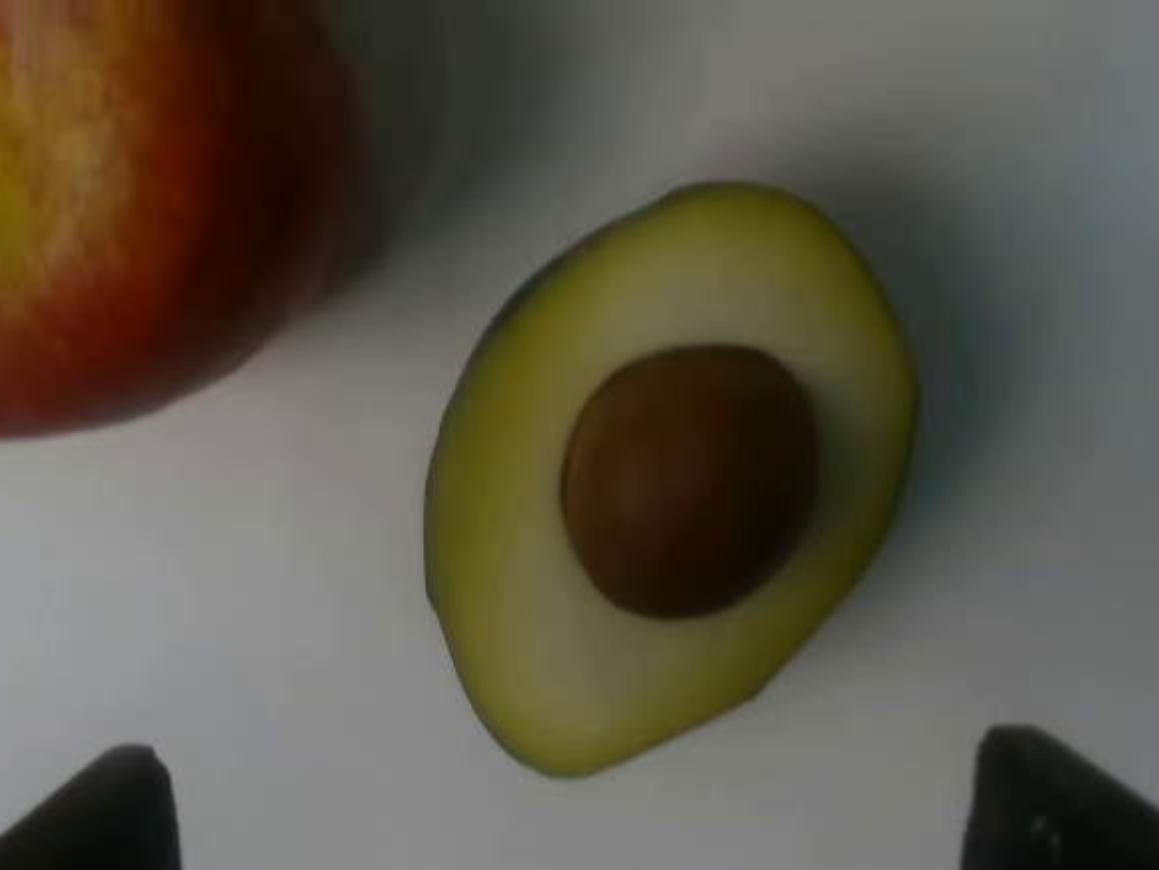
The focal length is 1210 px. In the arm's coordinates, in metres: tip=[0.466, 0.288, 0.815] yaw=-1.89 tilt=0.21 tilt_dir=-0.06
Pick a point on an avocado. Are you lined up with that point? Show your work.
Avocado: at (680, 471)
Going straight down, the gripper lands at: (573, 625)
Offset right in the image ~ 0.014 m
Offset up in the image ~ 0.025 m
Image right, in the arm's axes = (cos(yaw), sin(yaw)) = (cos(-1.89), sin(-1.89)) = (-0.314, -0.949)
Image up, in the arm's axes = (-sin(yaw), cos(yaw)) = (0.949, -0.314)
Move = offset right * image right + offset up * image up = 0.014 * (-0.314, -0.949) + 0.025 * (0.949, -0.314) = (0.019, -0.021) m
New position = tip + move = (0.466, 0.288) + (0.019, -0.021) = (0.485, 0.267) m
Length of the move = sqrt(0.019**2 + (-0.021)**2) = 0.028 m
Lined up (within 0.02 m)? 0.028 >= 0.02, so no
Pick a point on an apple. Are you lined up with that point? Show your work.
Apple: at (90, 199)
Going straight down, the gripper lands at: (573, 625)
Offset right in the image ~ -0.053 m
Offset up in the image ~ 0.059 m
Image right, in the arm's axes = (cos(yaw), sin(yaw)) = (cos(-1.89), sin(-1.89)) = (-0.314, -0.949)
Image up, in the arm's axes = (-sin(yaw), cos(yaw)) = (0.949, -0.314)
Move = offset right * image right + offset up * image up = -0.053 * (-0.314, -0.949) + 0.059 * (0.949, -0.314) = (0.073, 0.032) m
New position = tip + move = (0.466, 0.288) + (0.073, 0.032) = (0.539, 0.320) m
Length of the move = sqrt(0.073**2 + 0.032**2) = 0.080 m
Lined up (within 0.02 m)? 0.080 >= 0.02, so no
